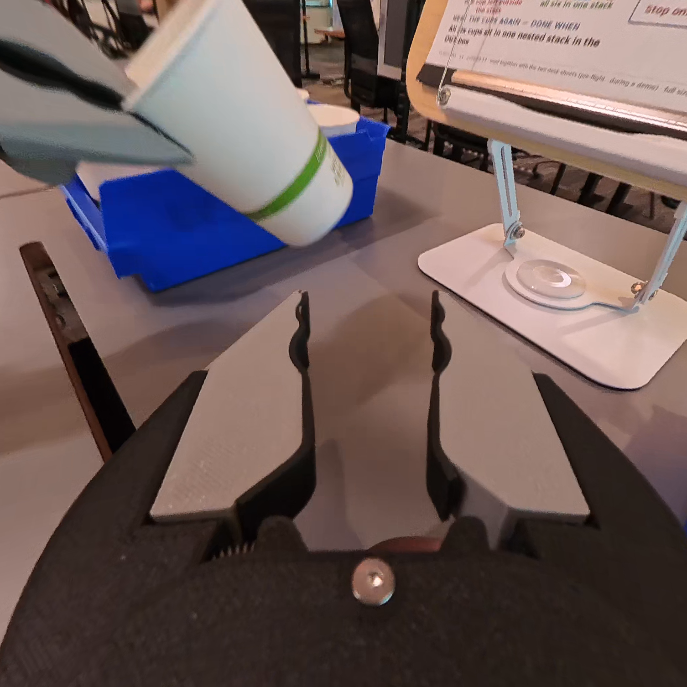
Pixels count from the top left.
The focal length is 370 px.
**Camera-wise, the point at (544, 401) or the point at (562, 370), which is closer?**
point at (544, 401)

**Camera-wise, the white stand at (564, 317) or the instruction board at (621, 9), which is closer?**
instruction board

**Camera-wise, the blue bin at (199, 231) or the point at (451, 381), which is closer?**
point at (451, 381)

**Camera-wise, the point at (128, 227) or the point at (305, 151), which is closer?**
point at (305, 151)

**Camera-wise, the point at (622, 254) or the point at (486, 498), which is closer?**
point at (486, 498)

**Q: distance between the instruction board at (621, 9) and the white stand at (564, 317)? Report lengths in mm. Just the number.**
206

**Determine the distance from the blue bin at (199, 231) to the point at (451, 381). Report lengths in mm. Just the number.**
301

